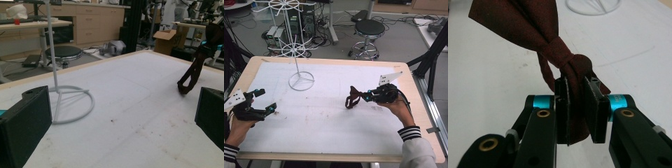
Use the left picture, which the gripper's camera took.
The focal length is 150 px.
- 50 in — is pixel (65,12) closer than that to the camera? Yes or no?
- No.
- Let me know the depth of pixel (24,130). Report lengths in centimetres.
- Estimated at 6.4 cm.
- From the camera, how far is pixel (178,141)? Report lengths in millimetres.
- Around 258 mm.
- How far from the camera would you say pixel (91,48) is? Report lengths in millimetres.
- Depth: 2984 mm.
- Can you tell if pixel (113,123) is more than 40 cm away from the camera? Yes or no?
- No.
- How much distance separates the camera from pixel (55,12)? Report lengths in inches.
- I'd say 92.7 in.
